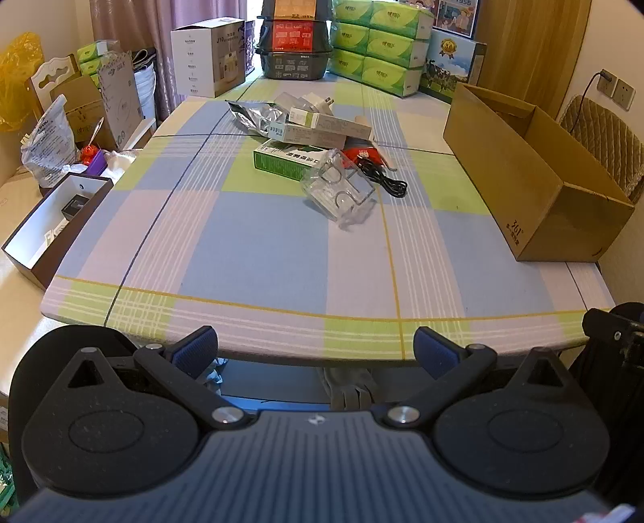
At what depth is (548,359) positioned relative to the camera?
0.232 feet

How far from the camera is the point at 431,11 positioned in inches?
22.03

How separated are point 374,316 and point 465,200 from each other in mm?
263

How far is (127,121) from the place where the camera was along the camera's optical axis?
43.17 inches

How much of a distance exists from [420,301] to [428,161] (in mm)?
301

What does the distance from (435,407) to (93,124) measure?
138.7cm

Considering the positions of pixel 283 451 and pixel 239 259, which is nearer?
pixel 283 451

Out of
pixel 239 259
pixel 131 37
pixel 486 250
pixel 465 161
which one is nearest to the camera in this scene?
pixel 239 259

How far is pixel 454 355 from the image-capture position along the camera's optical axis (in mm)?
96

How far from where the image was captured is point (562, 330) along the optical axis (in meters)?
0.267

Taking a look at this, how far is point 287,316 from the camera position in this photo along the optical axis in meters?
0.275

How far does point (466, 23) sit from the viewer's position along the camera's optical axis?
1.781 feet

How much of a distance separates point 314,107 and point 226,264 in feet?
1.057

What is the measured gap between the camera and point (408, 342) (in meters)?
0.262

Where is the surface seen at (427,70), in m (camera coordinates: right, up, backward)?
(0.308, 0.515, -0.678)

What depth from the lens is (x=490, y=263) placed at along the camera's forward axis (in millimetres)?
333

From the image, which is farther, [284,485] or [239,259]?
[239,259]

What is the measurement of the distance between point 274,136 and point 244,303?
250 mm

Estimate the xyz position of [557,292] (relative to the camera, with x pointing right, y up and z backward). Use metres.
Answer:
(0.323, -0.050, -0.305)

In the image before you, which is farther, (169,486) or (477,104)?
(477,104)

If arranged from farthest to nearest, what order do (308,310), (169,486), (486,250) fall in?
1. (486,250)
2. (308,310)
3. (169,486)

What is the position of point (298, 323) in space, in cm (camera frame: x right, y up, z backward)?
(-1.7, -6.2, -27.2)

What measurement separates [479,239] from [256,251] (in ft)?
0.943
